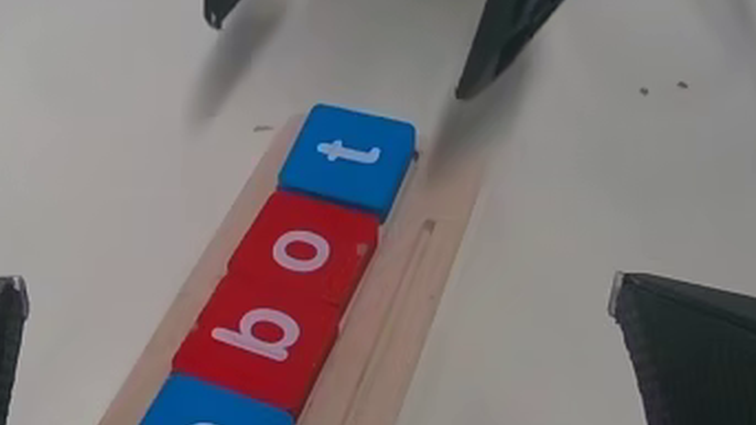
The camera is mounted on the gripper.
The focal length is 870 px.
Q1. From the gripper camera's point of view, where exactly is the red tile? Please answer with x, y, z in centimeters using the axes x right, y up, z forward.
A1. 0.2, -2.6, 20.0

